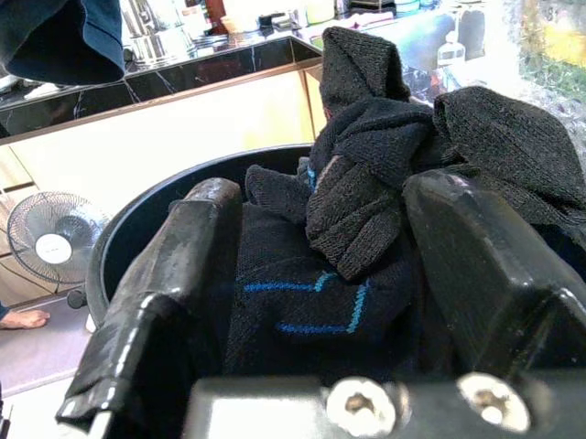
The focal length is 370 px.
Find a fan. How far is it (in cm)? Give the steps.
Pixel: (50, 241)
Edges: (36, 275), (68, 193)
Span in the image = sqrt((68 - 36)**2 + (275 - 193)**2) = 88 px
Actual span ~ 23.9 cm
Distance from the camera = focal length * actual span / span in the image = 370 * 23.9 / 88 = 100.5 cm
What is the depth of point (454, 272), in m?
0.075
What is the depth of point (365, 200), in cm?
14.1
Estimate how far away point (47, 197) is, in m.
0.942
